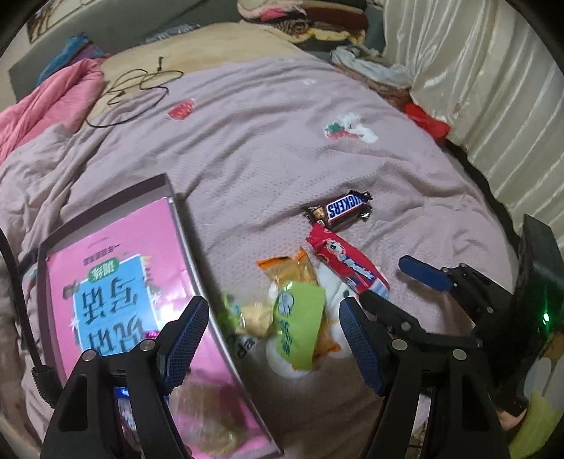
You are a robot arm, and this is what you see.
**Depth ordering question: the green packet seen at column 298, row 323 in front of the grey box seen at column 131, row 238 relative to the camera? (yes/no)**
yes

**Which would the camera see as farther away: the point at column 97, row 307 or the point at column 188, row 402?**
the point at column 97, row 307

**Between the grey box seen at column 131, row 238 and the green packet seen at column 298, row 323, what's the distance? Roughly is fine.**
approx. 202mm

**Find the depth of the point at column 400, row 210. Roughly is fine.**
approx. 259mm

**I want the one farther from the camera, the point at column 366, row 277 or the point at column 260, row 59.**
the point at column 260, row 59

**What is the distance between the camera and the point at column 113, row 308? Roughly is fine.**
approx. 171mm

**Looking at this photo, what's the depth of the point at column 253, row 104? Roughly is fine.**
approx. 343mm

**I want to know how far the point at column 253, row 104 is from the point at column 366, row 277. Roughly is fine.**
approx. 328mm

